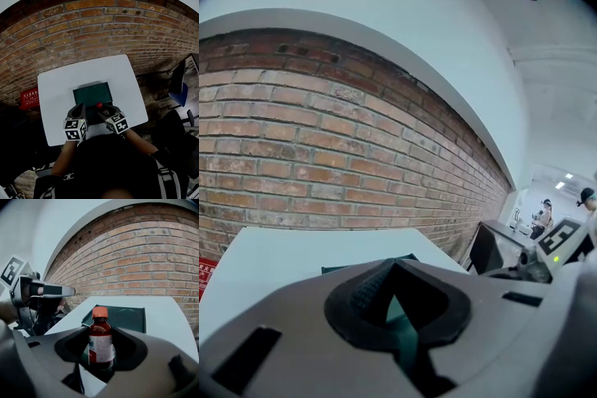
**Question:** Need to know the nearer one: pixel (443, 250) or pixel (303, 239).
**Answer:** pixel (303, 239)

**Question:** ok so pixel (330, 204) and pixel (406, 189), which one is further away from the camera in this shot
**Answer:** pixel (406, 189)

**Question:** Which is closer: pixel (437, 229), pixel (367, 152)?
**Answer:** pixel (367, 152)

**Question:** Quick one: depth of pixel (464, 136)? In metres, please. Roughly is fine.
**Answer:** 0.68m

